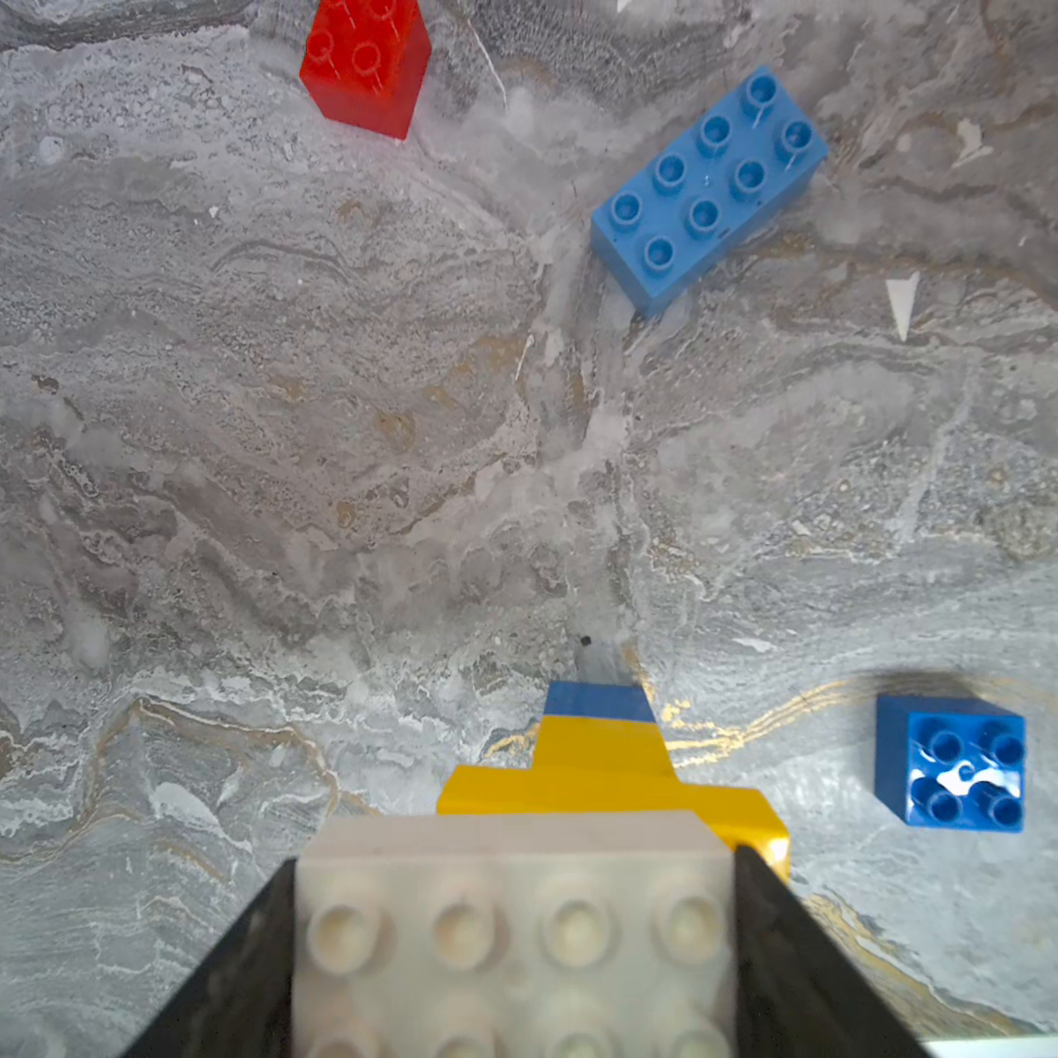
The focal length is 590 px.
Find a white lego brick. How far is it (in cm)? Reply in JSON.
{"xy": [511, 901], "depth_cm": 7.7}
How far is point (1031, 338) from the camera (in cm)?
17.8
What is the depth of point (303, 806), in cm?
21.2
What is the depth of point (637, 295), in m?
0.185
